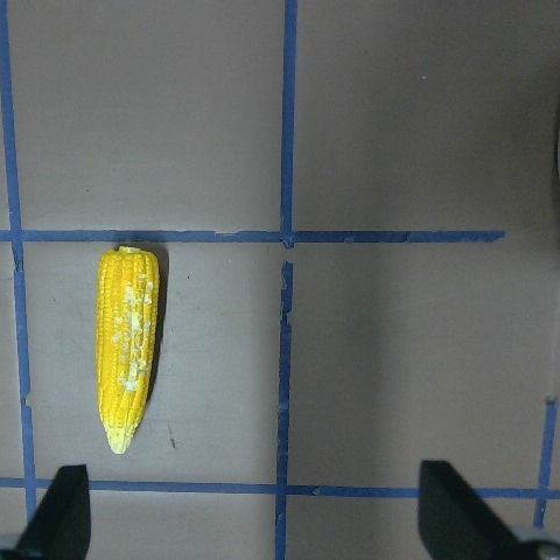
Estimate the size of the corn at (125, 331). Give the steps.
Physical span ≈ 18.3 cm
Endpoints: (118, 453), (130, 248)
Span in pixels = √((130 - 118)² + (453 - 248)²) = 205 px
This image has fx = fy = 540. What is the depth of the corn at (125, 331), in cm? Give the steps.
Depth = focal length × physical span / span in pixels = 540 × 18.3 / 205 = 48.2 cm
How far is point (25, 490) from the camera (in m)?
0.52
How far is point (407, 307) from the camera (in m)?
0.47
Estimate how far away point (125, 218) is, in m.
0.47
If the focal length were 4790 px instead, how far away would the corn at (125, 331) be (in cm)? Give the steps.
Depth = focal length × physical span / span in pixels = 4790 × 18.3 / 205 = 427.6 cm
